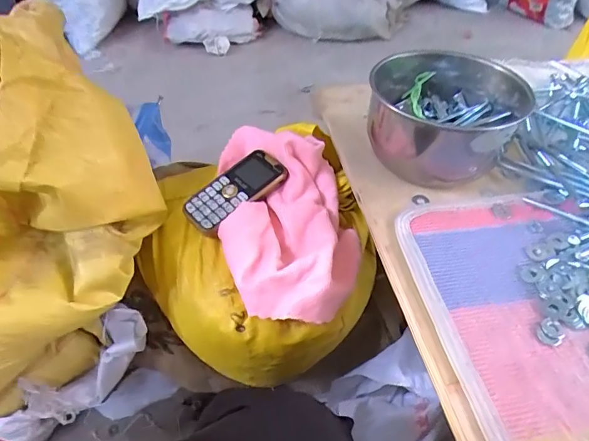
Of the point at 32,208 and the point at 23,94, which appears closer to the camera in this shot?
the point at 23,94

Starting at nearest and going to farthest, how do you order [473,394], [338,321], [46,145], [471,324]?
1. [473,394]
2. [471,324]
3. [46,145]
4. [338,321]

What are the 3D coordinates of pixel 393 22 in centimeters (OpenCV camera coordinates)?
(61.9, -123.3, 263.2)

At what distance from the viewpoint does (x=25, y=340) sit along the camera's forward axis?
41.3 cm

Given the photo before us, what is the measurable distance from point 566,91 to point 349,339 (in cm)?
47.6

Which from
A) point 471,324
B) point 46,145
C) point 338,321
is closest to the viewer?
point 471,324

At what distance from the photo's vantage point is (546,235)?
16.54 inches

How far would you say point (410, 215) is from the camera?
0.433 metres

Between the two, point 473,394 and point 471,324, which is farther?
point 471,324

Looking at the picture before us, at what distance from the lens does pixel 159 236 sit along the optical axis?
51.1cm

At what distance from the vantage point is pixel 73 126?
1.285 feet

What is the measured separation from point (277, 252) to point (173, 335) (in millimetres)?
184

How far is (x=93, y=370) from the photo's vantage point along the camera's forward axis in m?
0.526

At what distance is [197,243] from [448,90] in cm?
35.3

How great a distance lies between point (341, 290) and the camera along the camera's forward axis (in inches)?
17.62

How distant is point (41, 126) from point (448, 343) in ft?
1.309

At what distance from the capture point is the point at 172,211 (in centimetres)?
49.5

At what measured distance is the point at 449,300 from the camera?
0.361 meters

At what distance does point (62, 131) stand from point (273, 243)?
23.1cm

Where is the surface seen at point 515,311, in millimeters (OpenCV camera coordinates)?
(185, 77, 354)

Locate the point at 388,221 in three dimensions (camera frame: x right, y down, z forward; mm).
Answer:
(96, 1, 432)

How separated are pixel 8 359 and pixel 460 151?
505 millimetres

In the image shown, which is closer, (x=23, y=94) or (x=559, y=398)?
(x=559, y=398)
